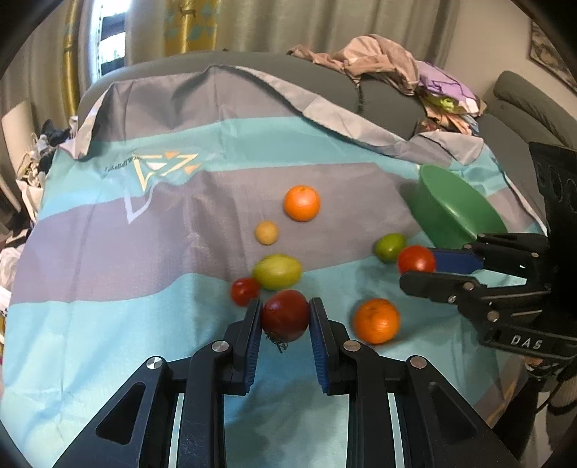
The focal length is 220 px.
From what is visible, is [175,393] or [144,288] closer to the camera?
[175,393]

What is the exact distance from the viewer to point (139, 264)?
199 mm

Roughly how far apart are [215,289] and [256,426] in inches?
4.66

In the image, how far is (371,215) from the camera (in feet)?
0.978

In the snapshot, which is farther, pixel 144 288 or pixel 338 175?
pixel 338 175

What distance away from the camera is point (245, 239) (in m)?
0.248

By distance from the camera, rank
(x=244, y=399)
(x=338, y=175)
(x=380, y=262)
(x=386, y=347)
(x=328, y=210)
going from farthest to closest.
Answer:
(x=338, y=175) > (x=328, y=210) > (x=380, y=262) > (x=386, y=347) > (x=244, y=399)

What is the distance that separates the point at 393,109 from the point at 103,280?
0.776 m

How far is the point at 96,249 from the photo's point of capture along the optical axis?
19.6 cm

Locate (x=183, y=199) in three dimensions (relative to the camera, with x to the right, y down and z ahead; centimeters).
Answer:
(-12.2, -4.2, 23.7)

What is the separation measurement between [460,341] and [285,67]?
0.627 m

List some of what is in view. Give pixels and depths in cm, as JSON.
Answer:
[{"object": "small tan round fruit", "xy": [266, 232], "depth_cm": 23.8}, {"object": "small red tomato", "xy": [245, 291], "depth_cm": 18.3}, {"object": "dark red tomato", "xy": [285, 315], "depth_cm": 10.3}, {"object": "yellow-green mango-like fruit", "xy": [276, 271], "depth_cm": 19.4}]

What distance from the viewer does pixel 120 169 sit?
11.84 inches

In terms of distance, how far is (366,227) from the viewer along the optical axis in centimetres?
28.7

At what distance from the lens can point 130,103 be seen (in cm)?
33.9

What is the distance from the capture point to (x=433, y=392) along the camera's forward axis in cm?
4.9

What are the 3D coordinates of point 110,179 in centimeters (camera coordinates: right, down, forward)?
(-30.0, -9.9, 28.0)

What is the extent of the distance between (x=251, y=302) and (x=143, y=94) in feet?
1.662
